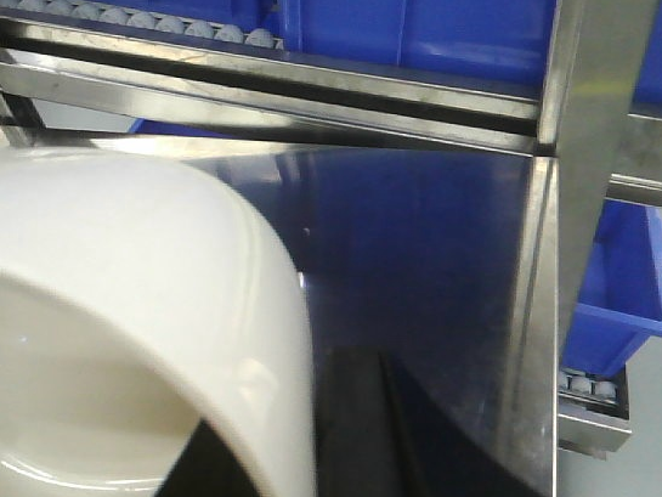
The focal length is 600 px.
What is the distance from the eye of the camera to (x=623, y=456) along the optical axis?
1.113 m

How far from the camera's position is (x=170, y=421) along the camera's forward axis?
0.164m

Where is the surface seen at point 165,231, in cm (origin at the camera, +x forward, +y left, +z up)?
(9.5, 2.6, 0.3)

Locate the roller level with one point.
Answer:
[116,15]

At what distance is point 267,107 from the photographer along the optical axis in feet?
1.874

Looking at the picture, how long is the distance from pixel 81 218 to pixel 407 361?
0.324 metres

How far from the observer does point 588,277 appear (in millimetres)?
1269

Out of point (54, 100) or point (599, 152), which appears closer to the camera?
point (599, 152)

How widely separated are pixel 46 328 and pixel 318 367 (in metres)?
0.251

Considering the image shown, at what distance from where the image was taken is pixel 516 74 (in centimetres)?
54.9

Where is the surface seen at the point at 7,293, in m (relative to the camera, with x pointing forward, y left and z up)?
(0.141, 0.076, -0.011)

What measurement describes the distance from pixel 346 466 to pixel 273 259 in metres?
0.041

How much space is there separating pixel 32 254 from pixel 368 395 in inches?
2.16

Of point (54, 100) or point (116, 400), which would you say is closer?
point (116, 400)

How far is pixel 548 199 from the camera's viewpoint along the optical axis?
48.0 cm

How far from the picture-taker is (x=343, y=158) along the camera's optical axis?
0.555 meters

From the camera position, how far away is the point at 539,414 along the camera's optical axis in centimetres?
36.2

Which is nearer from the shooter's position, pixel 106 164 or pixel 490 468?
pixel 490 468
